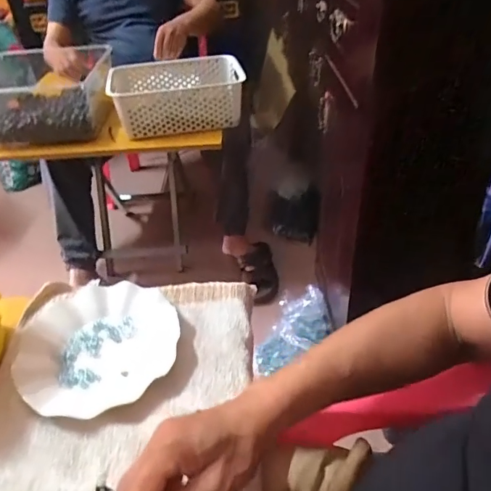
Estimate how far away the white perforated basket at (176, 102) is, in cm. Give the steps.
Edges: (106, 95), (246, 78)
Actual size ≈ 34.3 cm
Size in the image = √((246 − 106)² + (95 − 78)²) = 141 px
Focal length ≈ 430 px
Distance from the camera = focal length × actual size / size in the image = 430 × 34.3 / 141 = 104.6 cm
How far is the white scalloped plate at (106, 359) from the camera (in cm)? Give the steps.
Edges: (16, 350), (177, 350)
Actual size ≈ 19.4 cm
Size in the image = 177 − 16 = 161 px
Distance from the camera = focal length × actual size / size in the image = 430 × 19.4 / 161 = 51.8 cm
